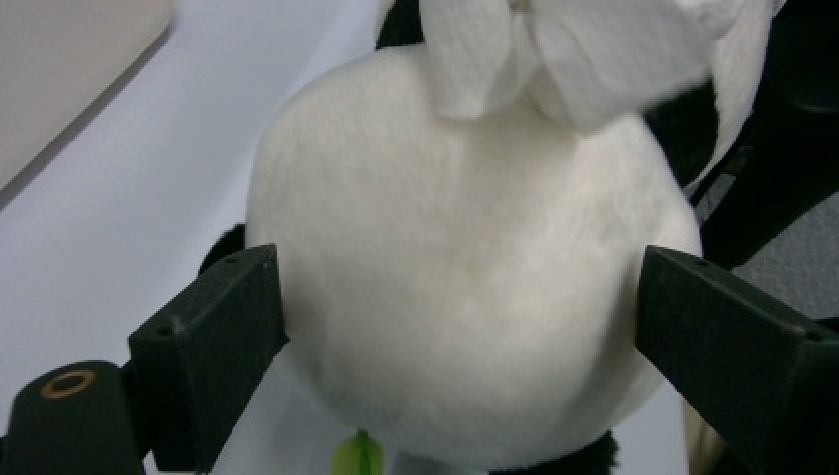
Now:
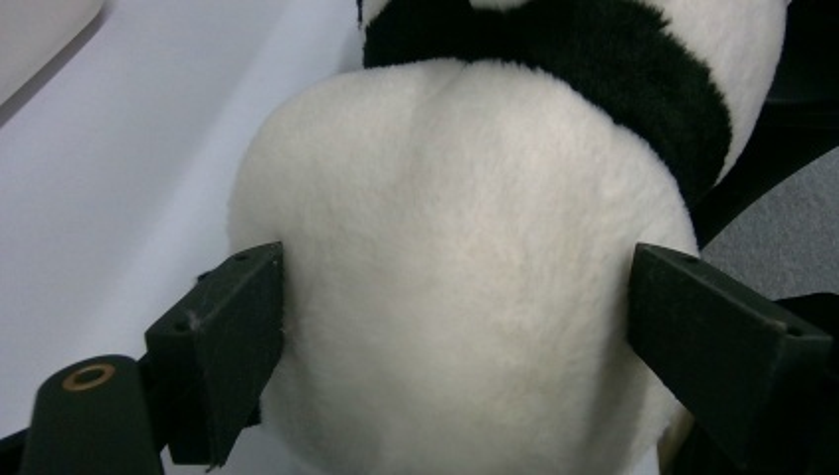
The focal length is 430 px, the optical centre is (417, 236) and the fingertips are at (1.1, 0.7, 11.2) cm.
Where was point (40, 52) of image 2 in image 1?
[114, 66]
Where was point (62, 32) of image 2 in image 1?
[133, 48]
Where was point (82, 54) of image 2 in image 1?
[149, 67]
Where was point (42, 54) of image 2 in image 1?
[116, 68]
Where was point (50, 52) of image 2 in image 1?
[122, 66]
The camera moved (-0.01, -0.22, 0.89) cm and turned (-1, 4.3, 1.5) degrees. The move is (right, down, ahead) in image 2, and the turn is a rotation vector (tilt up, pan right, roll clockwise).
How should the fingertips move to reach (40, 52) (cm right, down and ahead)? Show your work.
Match in image 1: (114, 66)
Lens distortion: small, but the shift is too small to rely on once the turn is undone
Estimated depth ≈ 20.0 cm
Right of the camera ≈ -17.7 cm
Down from the camera ≈ -8.7 cm
From the fingertips = (right, down, depth) - fingertips = (-17.7, -8.7, 20.0) - (1.1, 0.7, 11.2) = (-18.8, -9.4, 8.8) cm
If I closed now, would that point be between the fingertips? no
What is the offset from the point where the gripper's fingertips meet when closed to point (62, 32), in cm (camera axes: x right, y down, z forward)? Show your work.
Match in image 1: (133, 48)
Lens distortion: small
Without the rotation = (133, 48) rotated by (1, -4.3, -1.5) degrees = (76, 37)
Shift in x = 76 - 62 = 14 px
Pixels from centre = 76 - 417 = -341 px
Depth = (focal length × move right - pixels from centre × move ahead) / shift = (430 × (-0.01) - (-341) × 0.89) / 14 = (-4.3 - (-303.49)) / 14 = 299.19 / 14 = 21.4 cm
Right of the camera ≈ -17.9 cm
Down from the camera ≈ -10.3 cm
From the fingertips = (right, down, depth) - fingertips = (-17.9, -10.3, 21.4) - (1.1, 0.7, 11.2) = (-19.0, -11.0, 10.2) cm
If I closed now, would that point be between the fingertips? no
